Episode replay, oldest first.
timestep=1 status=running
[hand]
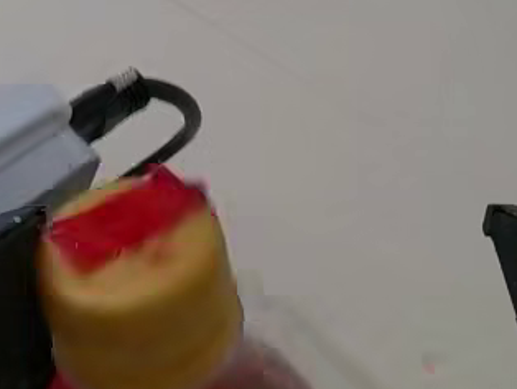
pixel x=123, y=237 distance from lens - 92 millimetres
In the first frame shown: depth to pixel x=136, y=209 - 95 millimetres
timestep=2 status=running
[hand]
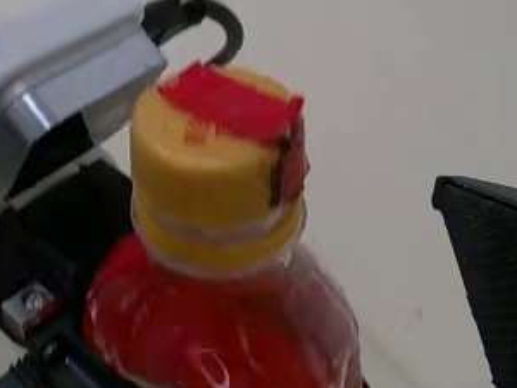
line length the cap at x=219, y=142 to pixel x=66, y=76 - 48 millimetres
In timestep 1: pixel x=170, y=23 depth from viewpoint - 535 millimetres
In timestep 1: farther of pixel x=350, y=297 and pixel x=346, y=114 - Pixel x=346, y=114
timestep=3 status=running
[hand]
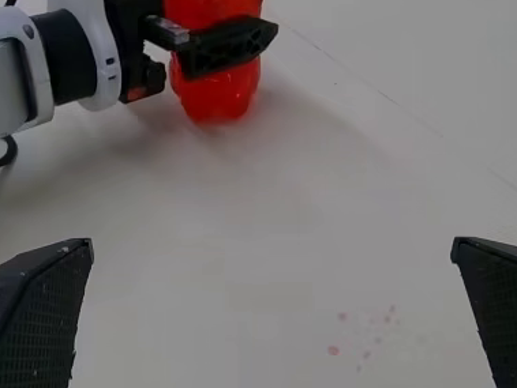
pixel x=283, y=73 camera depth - 420 millimetres
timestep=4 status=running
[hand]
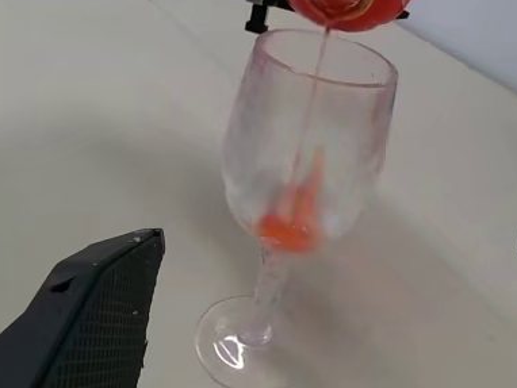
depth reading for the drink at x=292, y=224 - 232 millimetres
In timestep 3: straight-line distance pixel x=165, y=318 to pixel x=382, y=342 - 101 millimetres
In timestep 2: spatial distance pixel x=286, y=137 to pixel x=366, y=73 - 347 millimetres
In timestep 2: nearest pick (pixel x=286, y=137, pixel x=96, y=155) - Pixel x=286, y=137
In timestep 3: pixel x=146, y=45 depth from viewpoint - 395 millimetres
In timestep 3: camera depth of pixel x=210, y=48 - 302 millimetres
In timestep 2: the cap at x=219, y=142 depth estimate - 102 millimetres
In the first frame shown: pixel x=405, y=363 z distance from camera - 290 millimetres
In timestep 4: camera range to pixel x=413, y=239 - 417 millimetres
